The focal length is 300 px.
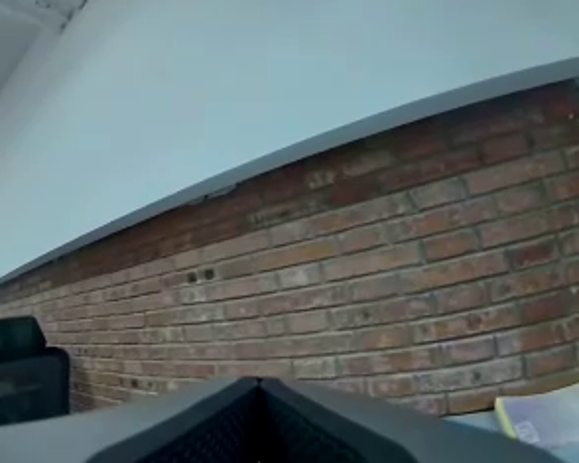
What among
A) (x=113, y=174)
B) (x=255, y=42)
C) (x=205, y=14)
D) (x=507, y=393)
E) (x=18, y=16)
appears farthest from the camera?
(x=18, y=16)

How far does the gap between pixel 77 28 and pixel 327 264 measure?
1.757 meters

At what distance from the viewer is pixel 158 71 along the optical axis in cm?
84.5

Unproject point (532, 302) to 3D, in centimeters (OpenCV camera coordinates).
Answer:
(52.1, 14.8, 53.9)

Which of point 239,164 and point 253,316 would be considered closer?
point 239,164

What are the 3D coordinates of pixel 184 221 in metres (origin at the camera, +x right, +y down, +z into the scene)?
(-0.340, -0.033, 0.924)

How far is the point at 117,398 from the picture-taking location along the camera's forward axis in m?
1.018

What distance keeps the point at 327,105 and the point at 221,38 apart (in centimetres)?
41.3

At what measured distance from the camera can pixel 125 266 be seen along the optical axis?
3.394 feet

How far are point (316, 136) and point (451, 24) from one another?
37.8 centimetres

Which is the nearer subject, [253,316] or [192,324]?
[253,316]

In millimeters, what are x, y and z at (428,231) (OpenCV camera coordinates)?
(312, 0, 642)

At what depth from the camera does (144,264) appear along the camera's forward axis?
38.90 inches

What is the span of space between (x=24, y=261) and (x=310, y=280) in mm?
1491

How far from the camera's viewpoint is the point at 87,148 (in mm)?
984

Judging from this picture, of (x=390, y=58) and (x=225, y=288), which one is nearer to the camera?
(x=390, y=58)

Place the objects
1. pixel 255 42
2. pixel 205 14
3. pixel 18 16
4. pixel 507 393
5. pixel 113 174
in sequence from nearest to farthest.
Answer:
pixel 507 393
pixel 255 42
pixel 205 14
pixel 113 174
pixel 18 16

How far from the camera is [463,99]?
0.549 m

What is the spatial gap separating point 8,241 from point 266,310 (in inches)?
66.36

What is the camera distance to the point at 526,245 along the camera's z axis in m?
0.555

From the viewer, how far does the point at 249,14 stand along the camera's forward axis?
2.348 ft

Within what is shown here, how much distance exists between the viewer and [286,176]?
791mm

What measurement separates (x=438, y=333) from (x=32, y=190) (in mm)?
1789
